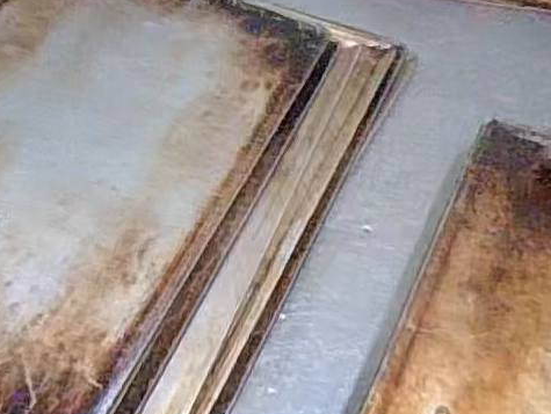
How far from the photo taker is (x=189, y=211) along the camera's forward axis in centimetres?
49.7

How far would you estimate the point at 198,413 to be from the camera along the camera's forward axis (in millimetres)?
433

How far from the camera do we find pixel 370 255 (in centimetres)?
52.3

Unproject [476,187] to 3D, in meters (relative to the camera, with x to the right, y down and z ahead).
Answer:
(0.140, -0.015, 0.481)

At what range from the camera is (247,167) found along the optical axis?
52.2 cm

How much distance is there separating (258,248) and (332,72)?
7.65 inches

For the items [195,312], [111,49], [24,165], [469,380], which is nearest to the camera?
[469,380]

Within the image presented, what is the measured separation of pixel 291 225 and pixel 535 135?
7.66 inches

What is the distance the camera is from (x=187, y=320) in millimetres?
456

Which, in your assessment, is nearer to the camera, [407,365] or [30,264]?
[407,365]

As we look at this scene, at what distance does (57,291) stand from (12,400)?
0.256 ft

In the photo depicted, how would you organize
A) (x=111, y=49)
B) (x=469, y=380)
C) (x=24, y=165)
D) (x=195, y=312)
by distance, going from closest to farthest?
(x=469, y=380), (x=195, y=312), (x=24, y=165), (x=111, y=49)

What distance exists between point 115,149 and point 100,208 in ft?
0.192

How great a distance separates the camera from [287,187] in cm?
52.5

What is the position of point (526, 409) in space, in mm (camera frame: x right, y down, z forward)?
(140, 114, 404)

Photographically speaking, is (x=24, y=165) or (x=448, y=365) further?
(x=24, y=165)

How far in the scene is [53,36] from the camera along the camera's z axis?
0.576 meters

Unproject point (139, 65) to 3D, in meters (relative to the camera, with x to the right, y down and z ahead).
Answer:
(-0.123, -0.128, 0.568)

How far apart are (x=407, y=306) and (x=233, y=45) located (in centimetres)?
29.2

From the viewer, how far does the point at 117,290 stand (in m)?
0.458

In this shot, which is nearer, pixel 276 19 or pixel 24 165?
pixel 24 165

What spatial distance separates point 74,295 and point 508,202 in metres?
0.312

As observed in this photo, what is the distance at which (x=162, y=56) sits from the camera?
57.6 centimetres
